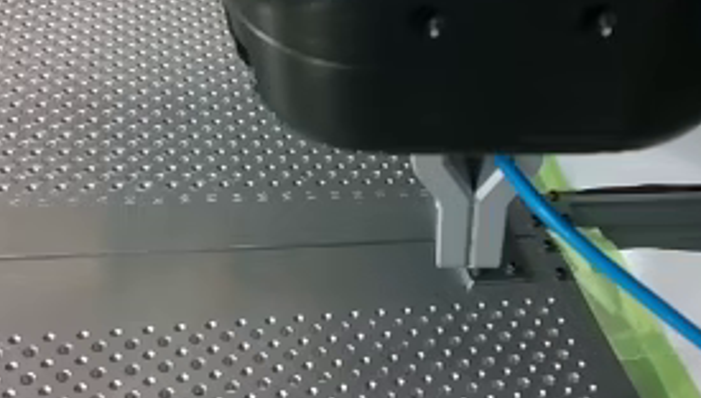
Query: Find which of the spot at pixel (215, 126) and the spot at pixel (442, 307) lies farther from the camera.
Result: the spot at pixel (215, 126)
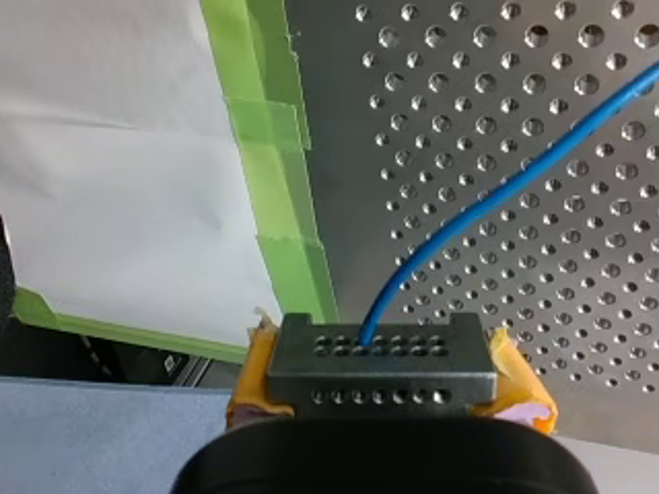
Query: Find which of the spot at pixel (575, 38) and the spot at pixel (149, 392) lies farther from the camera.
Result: the spot at pixel (149, 392)
